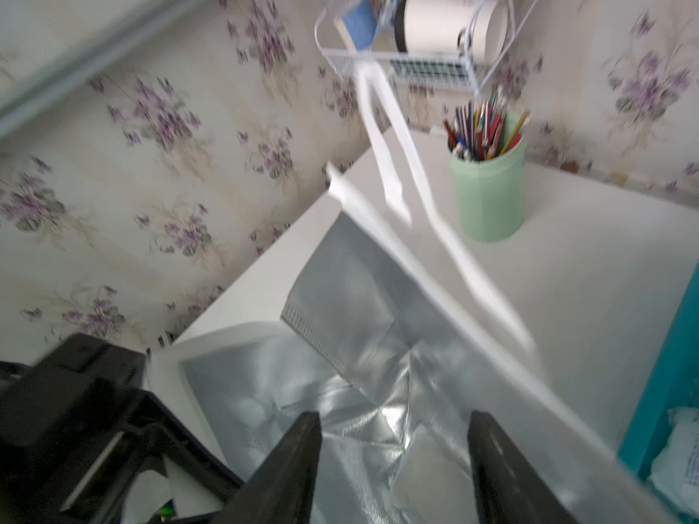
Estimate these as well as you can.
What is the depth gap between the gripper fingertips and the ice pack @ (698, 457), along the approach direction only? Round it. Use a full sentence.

Moving straight along its axis, the tool tip reaches the level of the ice pack @ (698, 457) after 9 cm.

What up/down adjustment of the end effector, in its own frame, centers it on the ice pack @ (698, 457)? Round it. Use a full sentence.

The TCP, moving up or down in the gripper's own frame to center on the ice pack @ (698, 457), needs to go 16 cm down.

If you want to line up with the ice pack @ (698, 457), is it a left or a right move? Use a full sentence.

To bring the tool in line with the ice pack @ (698, 457), nudge it right.

